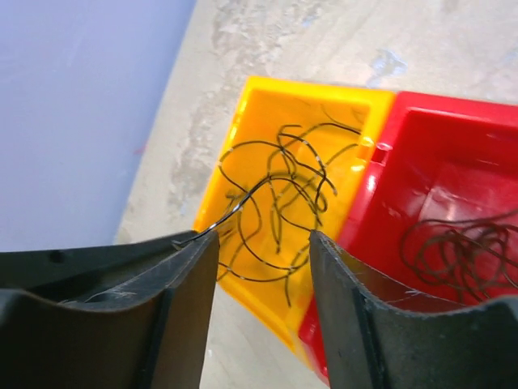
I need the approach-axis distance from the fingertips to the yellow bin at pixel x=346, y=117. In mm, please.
97
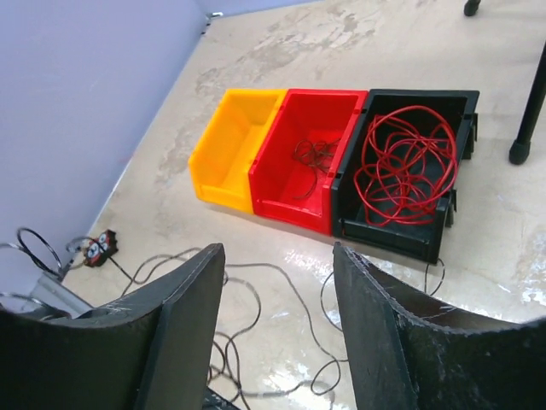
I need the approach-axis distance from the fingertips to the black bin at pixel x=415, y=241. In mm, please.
112
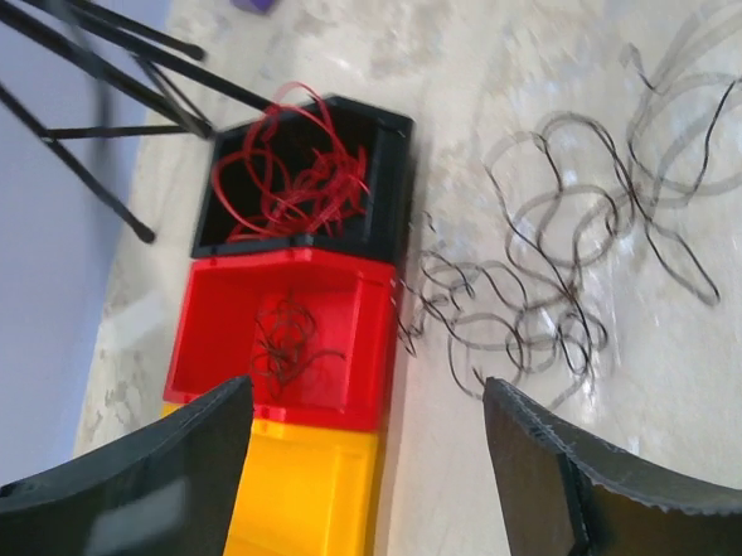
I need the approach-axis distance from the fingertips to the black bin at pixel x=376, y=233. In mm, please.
200
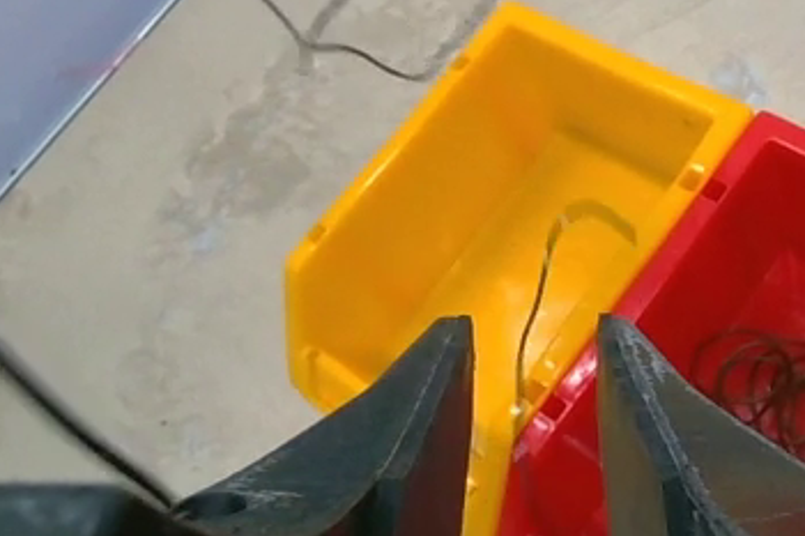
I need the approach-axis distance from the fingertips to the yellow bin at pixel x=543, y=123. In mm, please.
216
